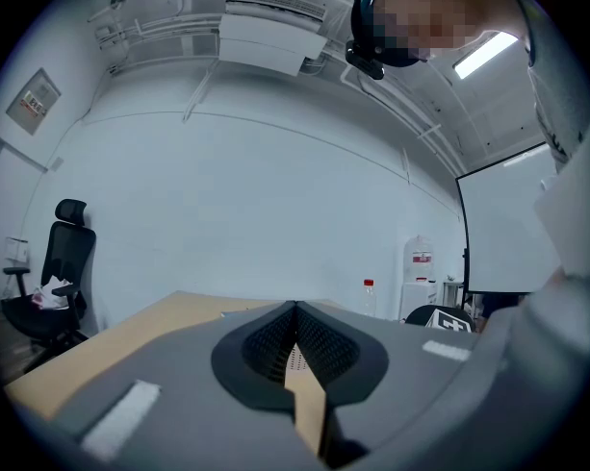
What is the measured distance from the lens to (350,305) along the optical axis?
1.062 metres

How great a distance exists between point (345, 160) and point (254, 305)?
138.7cm

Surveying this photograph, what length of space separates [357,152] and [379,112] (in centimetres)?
133.7

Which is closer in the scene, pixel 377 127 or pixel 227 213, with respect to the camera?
pixel 227 213

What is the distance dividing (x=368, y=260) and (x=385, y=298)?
0.452 metres

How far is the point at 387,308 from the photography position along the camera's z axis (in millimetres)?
1202

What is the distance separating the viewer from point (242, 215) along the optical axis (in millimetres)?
883

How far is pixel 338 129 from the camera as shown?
50.46 inches

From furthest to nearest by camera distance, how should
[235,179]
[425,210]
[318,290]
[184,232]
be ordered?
[425,210] → [318,290] → [235,179] → [184,232]

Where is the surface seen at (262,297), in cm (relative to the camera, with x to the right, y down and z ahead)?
(-20.4, 39.0, 85.6)

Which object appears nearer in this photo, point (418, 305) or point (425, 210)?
point (418, 305)

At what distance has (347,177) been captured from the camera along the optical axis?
1.212m

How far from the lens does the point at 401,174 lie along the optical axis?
5.096 feet

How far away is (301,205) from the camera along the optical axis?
1.026m

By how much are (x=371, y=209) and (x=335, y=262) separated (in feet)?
2.129

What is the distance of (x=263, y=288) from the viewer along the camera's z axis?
869mm

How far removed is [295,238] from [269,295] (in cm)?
40.9

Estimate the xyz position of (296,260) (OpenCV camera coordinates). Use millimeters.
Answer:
(13, 172, 964)

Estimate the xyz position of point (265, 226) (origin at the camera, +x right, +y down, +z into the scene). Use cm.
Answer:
(-19.3, -5.9, 92.3)

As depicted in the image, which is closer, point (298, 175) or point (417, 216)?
point (298, 175)

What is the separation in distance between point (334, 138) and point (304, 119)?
0.341 m

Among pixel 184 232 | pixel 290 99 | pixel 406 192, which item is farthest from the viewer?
pixel 406 192

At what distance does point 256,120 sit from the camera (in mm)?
996
